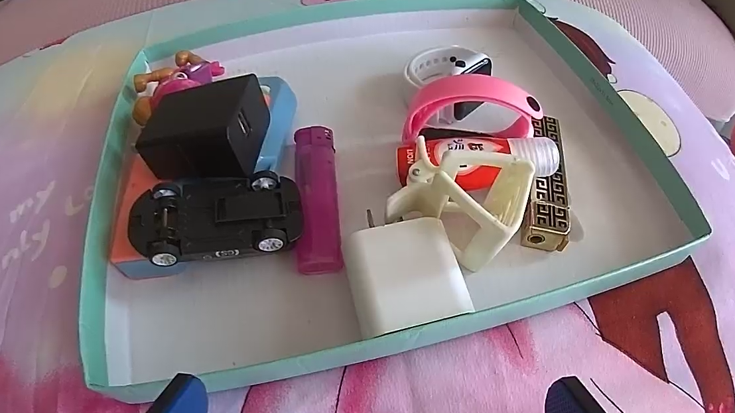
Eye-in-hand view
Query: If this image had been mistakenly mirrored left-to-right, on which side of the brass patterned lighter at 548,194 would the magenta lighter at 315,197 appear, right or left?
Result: right
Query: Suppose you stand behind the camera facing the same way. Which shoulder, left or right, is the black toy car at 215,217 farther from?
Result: right
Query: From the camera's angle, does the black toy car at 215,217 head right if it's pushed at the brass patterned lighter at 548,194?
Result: yes
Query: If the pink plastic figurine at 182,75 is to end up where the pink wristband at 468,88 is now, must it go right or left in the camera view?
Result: right
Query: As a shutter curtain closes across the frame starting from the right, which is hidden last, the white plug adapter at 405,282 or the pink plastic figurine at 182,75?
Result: the pink plastic figurine
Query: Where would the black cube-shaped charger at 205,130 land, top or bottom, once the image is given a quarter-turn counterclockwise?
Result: bottom
